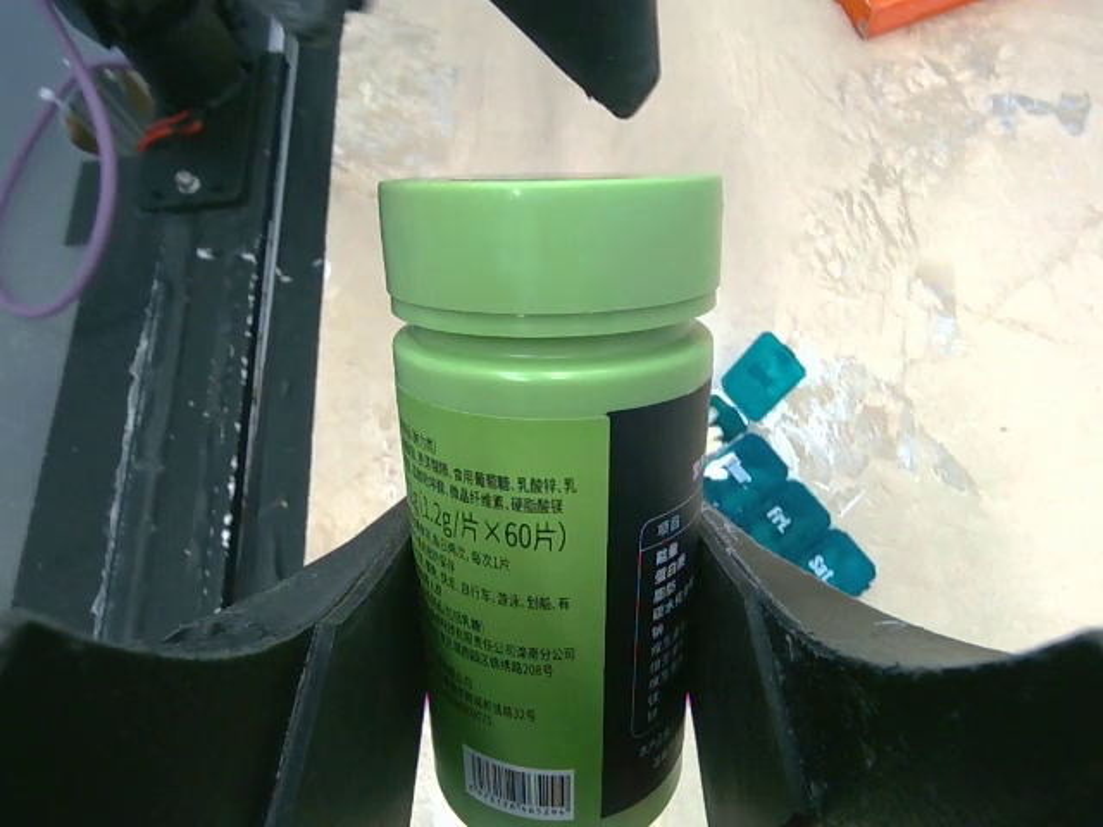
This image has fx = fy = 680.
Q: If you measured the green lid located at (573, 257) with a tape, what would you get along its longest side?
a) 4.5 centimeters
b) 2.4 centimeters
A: a)
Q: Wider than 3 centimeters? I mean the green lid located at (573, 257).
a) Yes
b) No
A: b)
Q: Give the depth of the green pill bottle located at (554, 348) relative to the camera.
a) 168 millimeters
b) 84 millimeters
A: b)
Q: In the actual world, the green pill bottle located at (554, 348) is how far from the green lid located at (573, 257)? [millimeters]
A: 12 millimeters
